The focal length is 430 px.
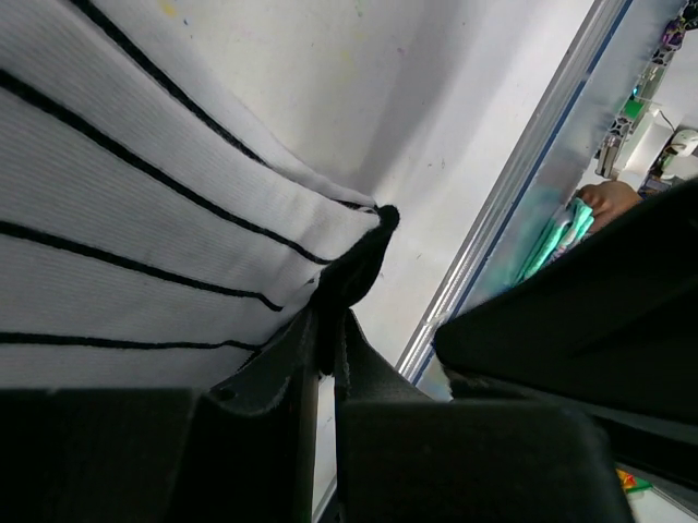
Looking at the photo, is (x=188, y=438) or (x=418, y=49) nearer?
(x=188, y=438)

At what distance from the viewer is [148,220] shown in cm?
8.1

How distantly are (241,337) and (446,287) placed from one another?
22.6cm

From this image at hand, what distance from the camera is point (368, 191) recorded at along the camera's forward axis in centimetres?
15.2

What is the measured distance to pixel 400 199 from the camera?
17.9cm

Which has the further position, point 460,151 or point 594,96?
point 594,96

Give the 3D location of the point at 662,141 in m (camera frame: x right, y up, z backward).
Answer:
(0.681, 0.267, -0.911)

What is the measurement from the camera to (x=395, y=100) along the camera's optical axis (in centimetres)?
13.5

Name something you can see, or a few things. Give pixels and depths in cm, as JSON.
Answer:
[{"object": "striped sock", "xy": [131, 218], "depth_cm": 7.8}]

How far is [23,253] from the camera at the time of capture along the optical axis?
6.7cm

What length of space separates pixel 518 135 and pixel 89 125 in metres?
0.269

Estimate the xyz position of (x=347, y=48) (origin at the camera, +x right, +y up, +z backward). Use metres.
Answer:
(0.000, 0.053, -0.105)

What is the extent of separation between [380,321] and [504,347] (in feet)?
0.433

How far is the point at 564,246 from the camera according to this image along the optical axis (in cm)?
62.8

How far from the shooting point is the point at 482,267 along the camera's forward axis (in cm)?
37.5

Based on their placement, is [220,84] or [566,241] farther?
[566,241]

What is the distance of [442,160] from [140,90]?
14.7 cm

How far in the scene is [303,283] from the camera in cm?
12.9
